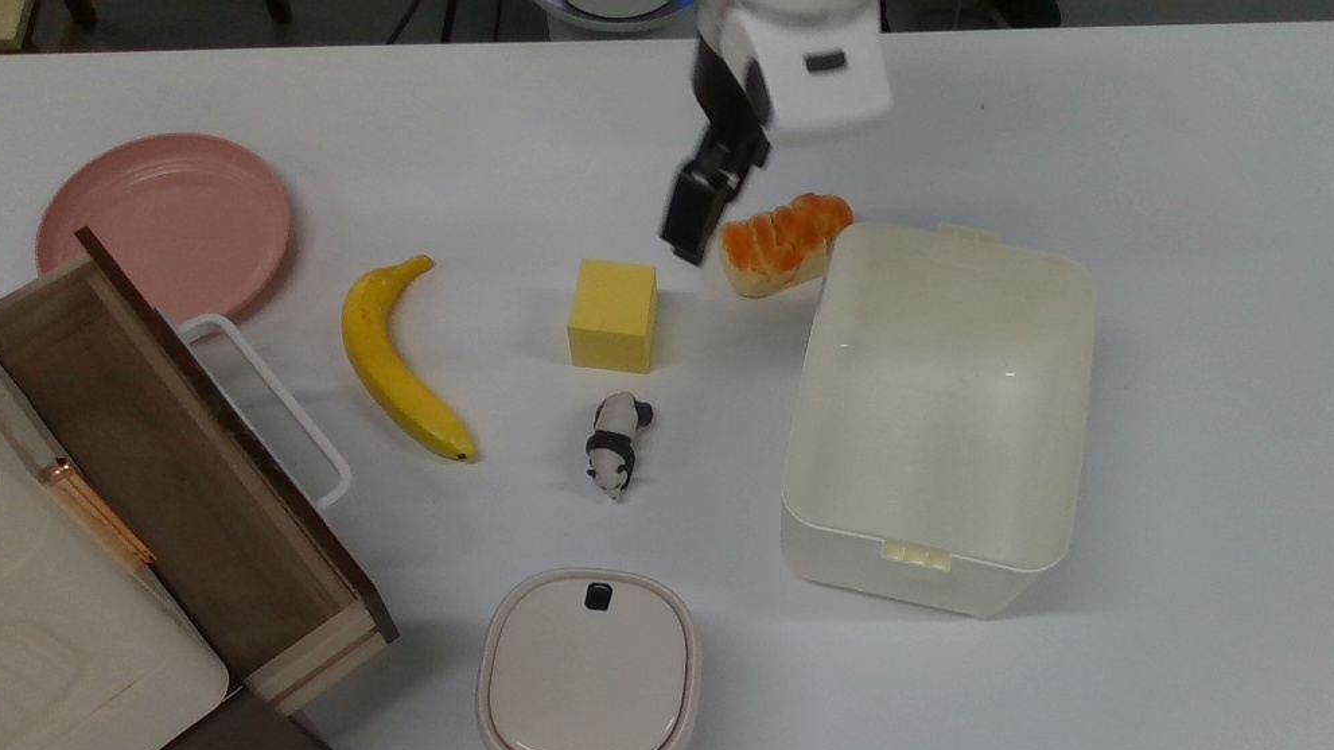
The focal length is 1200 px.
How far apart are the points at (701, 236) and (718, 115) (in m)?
0.07
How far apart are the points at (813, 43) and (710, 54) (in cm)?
7.6
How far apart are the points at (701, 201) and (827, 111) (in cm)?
11.5
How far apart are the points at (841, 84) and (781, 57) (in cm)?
3.3
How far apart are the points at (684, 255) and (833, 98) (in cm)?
19.3
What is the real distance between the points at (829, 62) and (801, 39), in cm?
1.8
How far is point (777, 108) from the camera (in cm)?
58.0
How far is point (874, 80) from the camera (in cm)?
59.3
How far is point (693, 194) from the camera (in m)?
0.68
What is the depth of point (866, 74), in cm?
59.1
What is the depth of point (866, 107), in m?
0.59
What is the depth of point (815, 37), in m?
0.58
